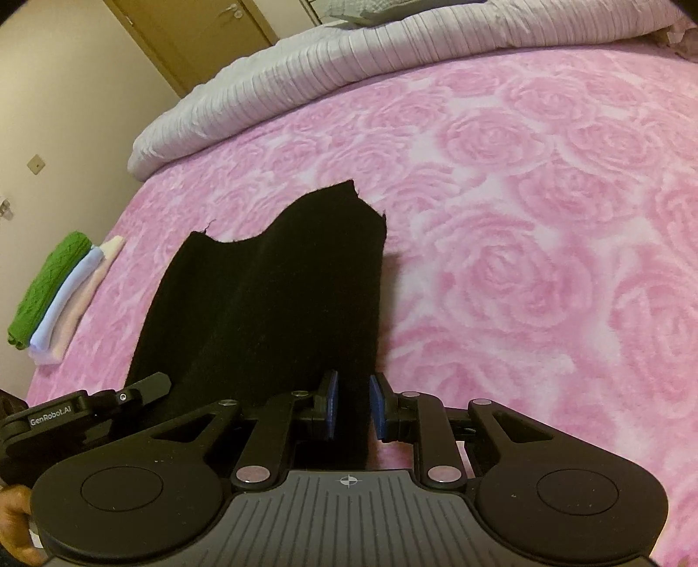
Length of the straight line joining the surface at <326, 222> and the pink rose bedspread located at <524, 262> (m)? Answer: 0.135 metres.
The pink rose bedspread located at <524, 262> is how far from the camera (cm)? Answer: 19.6 centimetres.
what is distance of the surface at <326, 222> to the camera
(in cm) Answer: 20.9 centimetres.
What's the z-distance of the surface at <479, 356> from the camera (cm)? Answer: 17.2 centimetres.
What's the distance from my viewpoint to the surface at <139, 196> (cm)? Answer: 79.3 centimetres.
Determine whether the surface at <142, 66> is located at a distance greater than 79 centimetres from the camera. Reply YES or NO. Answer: YES.
